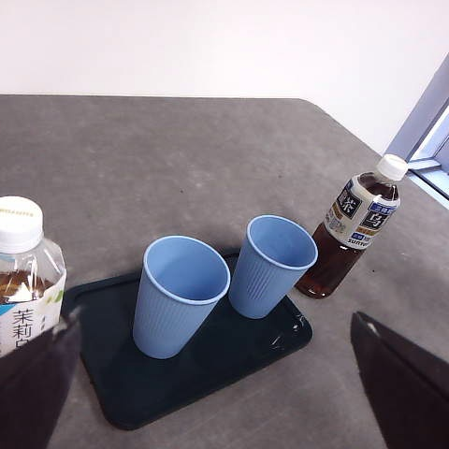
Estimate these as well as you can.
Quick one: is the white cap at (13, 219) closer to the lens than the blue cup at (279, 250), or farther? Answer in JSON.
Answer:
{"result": "closer"}
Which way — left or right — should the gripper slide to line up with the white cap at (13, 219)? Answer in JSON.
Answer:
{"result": "left"}
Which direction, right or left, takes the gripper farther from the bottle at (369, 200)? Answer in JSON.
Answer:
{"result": "left"}
